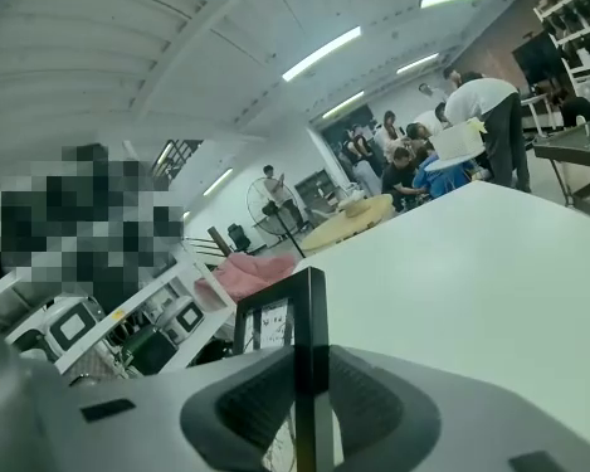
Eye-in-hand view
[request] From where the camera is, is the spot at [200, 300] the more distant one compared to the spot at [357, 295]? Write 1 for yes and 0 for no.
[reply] 1
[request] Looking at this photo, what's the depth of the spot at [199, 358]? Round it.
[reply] 1.13 metres.
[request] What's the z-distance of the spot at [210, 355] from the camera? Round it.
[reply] 1.16 metres.
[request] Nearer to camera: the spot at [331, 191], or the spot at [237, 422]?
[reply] The spot at [237, 422].
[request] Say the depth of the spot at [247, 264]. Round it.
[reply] 1.99 metres.
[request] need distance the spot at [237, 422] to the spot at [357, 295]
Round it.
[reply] 0.29 metres.
